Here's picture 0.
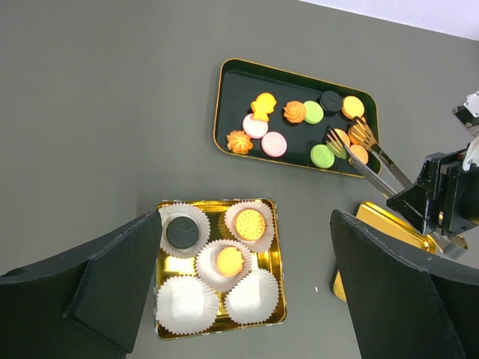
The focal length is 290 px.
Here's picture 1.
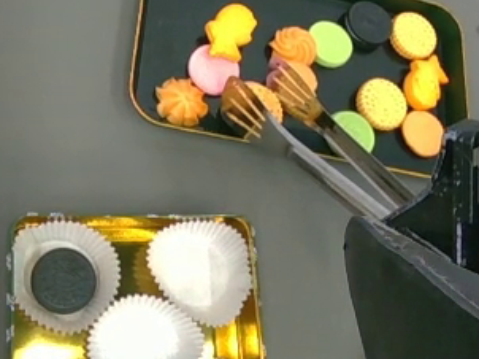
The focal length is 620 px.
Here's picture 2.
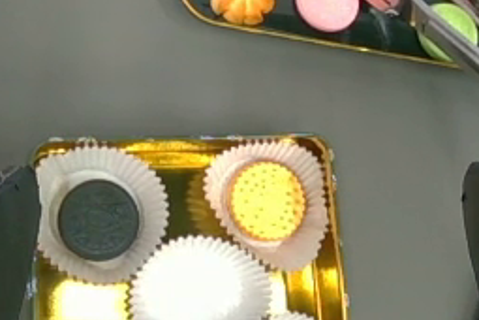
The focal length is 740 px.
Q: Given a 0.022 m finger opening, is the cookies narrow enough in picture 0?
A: No.
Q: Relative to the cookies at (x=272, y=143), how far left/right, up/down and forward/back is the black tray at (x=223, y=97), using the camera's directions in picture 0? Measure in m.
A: Left 0.085 m; up 0.082 m; forward 0.010 m.
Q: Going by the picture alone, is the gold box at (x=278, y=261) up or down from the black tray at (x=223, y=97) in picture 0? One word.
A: Down.
